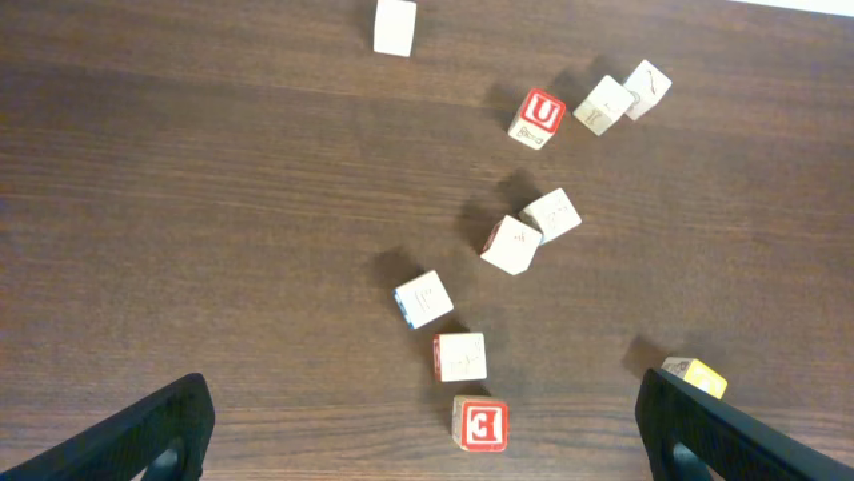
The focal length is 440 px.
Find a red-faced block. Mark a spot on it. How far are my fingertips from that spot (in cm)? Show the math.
Where the fingertips would meet: at (423, 395), depth ~ 9.5 cm
Red-faced block: at (482, 426), depth ~ 28.2 cm
Forward = object depth - fingertip depth = 28.2 - 9.5 = 18.7 cm
Right of the fingertips ~ 3.6 cm
Down from the fingertips ~ 8.7 cm
Straight-line distance = sqrt(forward**2 + right**2 + down**2) = sqrt(18.7**2 + 3.6**2 + 8.7**2) = 20.9 cm
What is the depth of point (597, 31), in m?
0.403
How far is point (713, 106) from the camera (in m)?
0.402
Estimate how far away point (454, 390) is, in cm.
31.4
